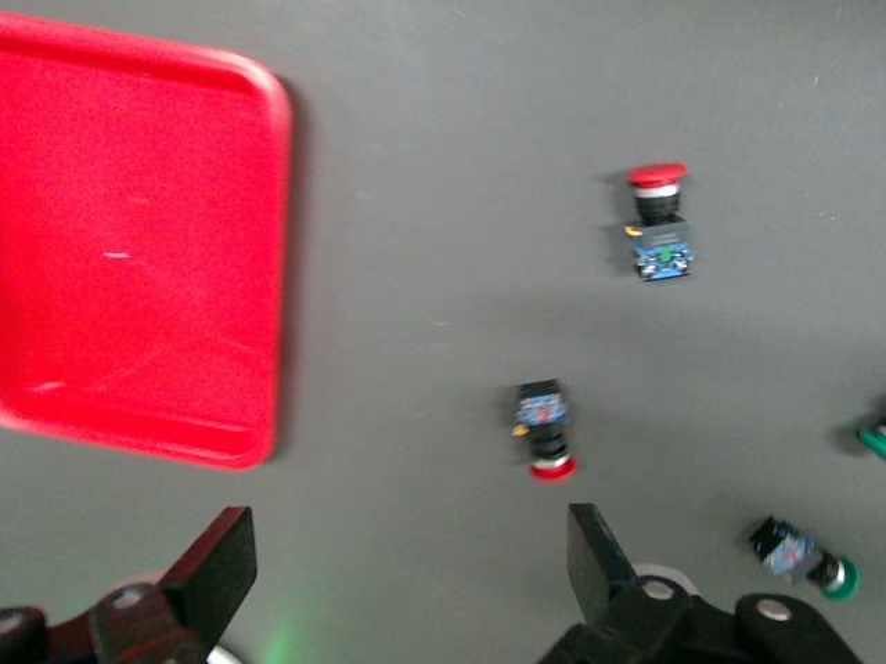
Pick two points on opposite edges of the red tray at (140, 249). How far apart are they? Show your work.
Real span ~ 33.8 cm
Opposite edges: (127, 449), (148, 39)
Span in the image = sqrt((148 - 127)**2 + (449 - 39)**2) = 411 px
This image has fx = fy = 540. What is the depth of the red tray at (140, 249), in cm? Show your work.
Distance = focal length * real span / span in the image = 540 * 33.8 / 411 = 44.4 cm
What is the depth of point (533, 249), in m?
0.414
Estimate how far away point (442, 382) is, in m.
0.457
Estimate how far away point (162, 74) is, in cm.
38.7
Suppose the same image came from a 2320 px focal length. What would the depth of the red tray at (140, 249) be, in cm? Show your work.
Distance = focal length * real span / span in the image = 2320 * 33.8 / 411 = 190.8 cm
